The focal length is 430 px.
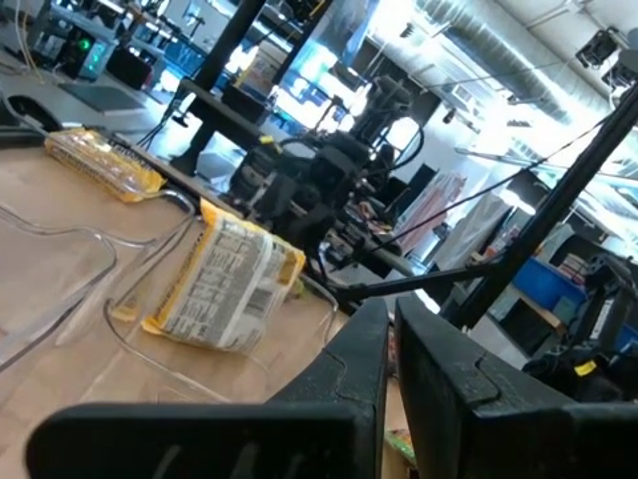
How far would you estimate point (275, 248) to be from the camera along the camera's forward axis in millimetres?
397

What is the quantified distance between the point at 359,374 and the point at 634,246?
6.00 meters

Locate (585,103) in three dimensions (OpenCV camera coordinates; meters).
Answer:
(2.706, -1.385, 4.159)

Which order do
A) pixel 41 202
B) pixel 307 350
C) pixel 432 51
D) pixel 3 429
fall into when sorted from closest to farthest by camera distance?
pixel 3 429
pixel 41 202
pixel 307 350
pixel 432 51

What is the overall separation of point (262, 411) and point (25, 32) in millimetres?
4740

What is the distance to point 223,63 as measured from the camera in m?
1.22

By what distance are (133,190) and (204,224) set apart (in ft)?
0.91

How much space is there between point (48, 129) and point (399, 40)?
4.80m

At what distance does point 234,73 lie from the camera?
133.1 cm

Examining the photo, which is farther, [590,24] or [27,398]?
[590,24]

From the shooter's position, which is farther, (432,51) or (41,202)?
(432,51)

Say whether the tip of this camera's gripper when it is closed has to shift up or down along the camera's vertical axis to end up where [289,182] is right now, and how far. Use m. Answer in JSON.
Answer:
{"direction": "up", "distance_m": 0.090}

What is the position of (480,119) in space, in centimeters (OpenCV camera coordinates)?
(187.7, -139.6, 486.8)

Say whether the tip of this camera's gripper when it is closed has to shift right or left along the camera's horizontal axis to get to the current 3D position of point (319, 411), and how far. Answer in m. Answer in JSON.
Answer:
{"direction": "left", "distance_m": 0.018}

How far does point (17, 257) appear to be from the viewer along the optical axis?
15.00 inches

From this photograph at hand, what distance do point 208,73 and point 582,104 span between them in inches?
169.30

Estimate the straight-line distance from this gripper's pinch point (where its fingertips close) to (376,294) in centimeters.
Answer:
72.1

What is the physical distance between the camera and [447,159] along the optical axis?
4982mm

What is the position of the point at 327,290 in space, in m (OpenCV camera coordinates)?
(0.017, 0.095, 0.800)

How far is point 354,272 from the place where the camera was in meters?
1.08

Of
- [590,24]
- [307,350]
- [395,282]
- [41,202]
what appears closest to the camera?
[41,202]

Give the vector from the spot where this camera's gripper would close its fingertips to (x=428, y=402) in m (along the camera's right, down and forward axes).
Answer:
(0.001, 0.008, -0.035)

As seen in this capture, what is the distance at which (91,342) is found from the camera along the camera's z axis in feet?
1.14

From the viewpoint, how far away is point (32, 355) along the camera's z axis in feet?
1.00

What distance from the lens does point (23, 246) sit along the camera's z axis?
0.40 metres

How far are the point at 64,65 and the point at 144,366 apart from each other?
4.55 m

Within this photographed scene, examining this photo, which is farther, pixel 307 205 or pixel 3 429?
pixel 307 205
